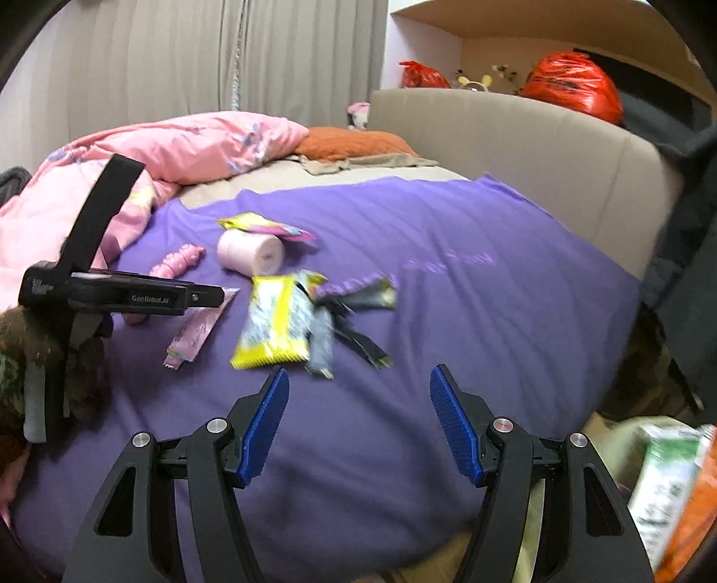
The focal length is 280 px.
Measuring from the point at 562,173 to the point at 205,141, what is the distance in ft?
3.067

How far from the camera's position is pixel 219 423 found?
0.233 feet

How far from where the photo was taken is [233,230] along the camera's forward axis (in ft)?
1.000

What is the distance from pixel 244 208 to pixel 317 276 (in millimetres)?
288

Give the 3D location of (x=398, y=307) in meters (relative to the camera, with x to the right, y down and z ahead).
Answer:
(0.037, 0.007, 0.255)

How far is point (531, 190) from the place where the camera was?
634mm

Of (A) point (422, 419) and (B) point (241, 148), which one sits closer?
(A) point (422, 419)

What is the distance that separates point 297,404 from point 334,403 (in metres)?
0.025

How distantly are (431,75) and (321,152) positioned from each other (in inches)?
33.18

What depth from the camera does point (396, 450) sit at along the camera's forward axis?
15.2 centimetres

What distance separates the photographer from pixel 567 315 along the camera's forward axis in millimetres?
257

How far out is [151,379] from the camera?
0.564ft

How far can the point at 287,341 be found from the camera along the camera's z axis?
0.650 feet

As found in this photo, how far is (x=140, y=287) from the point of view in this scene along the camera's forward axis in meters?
0.125

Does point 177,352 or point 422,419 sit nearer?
point 422,419

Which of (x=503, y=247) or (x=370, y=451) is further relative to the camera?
(x=503, y=247)

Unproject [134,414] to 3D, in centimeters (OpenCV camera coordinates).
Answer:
(-16.4, 8.3, 14.0)

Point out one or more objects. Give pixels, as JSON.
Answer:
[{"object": "trash bag", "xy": [663, 485]}]
